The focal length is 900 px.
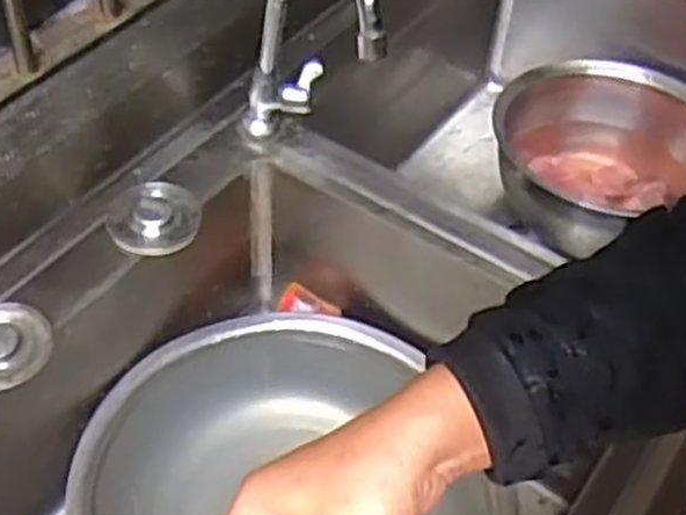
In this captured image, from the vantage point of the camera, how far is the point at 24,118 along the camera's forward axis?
719 mm

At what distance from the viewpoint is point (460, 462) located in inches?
17.39

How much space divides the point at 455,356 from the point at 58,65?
1.614ft

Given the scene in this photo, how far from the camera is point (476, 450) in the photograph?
43.9 centimetres

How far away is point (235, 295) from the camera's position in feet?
3.36

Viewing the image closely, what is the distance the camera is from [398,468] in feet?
1.36

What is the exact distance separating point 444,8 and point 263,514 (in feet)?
2.78

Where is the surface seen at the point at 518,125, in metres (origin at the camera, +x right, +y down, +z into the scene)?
(0.223, -0.169, 1.185)

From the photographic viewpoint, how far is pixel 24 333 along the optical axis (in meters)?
0.71

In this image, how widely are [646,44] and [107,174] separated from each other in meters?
0.81

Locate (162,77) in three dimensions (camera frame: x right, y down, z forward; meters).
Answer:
(-0.165, -0.165, 0.816)

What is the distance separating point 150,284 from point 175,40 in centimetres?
23.3

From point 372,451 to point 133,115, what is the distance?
48.8cm

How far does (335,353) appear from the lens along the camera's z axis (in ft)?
3.04

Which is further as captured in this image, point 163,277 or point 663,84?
point 663,84

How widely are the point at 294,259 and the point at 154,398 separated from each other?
0.22 metres

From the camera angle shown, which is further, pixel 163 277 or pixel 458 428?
pixel 163 277

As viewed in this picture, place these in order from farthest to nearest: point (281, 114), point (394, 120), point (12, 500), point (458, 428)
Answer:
point (394, 120) → point (281, 114) → point (12, 500) → point (458, 428)

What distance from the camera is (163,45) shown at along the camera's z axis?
80.7 centimetres

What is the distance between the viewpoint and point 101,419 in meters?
0.84

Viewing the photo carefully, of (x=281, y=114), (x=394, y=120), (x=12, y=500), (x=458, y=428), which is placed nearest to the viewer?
(x=458, y=428)

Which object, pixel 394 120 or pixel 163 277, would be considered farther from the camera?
pixel 394 120

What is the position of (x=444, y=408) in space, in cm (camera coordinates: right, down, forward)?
(4.6, 7.0, 42.6)
